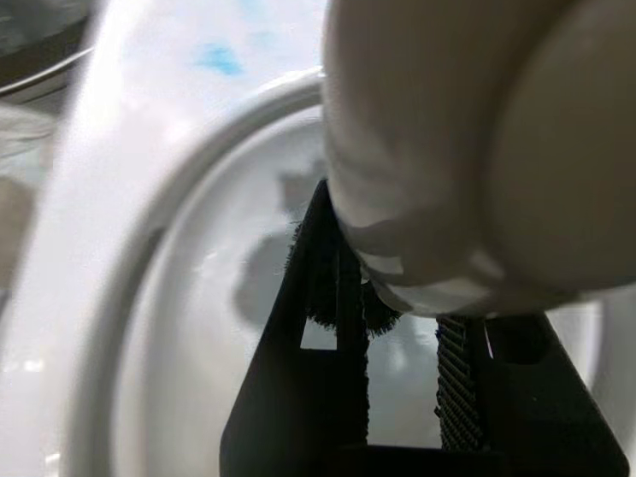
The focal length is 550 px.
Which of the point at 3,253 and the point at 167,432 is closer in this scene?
the point at 167,432

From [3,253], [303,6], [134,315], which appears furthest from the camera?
[3,253]

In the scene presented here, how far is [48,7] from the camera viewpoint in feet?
1.449

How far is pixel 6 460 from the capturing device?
274mm

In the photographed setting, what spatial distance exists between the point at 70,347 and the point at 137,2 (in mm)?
169

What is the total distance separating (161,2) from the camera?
0.846 ft

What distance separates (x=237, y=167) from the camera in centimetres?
34.9

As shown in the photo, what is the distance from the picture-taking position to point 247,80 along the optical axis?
260 mm

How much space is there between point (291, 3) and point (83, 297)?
172mm

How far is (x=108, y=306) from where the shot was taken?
10.88 inches

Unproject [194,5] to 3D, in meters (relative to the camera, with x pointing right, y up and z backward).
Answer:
(-0.059, 0.111, -0.257)

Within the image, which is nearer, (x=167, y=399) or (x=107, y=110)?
(x=107, y=110)

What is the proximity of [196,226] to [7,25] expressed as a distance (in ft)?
0.724

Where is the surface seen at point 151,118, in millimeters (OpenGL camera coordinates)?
(-79, 58, -262)

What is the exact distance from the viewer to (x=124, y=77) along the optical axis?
0.261 metres

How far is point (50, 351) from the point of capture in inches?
10.65

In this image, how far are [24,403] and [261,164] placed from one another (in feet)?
0.611

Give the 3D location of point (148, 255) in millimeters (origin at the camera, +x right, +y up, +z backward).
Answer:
(-96, -9, -316)

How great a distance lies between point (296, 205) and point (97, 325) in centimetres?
16.4

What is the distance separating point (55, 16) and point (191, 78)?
24.9 cm

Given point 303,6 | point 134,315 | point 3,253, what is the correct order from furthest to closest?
point 3,253
point 134,315
point 303,6

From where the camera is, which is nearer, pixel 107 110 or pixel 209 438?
pixel 107 110

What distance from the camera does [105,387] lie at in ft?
1.022
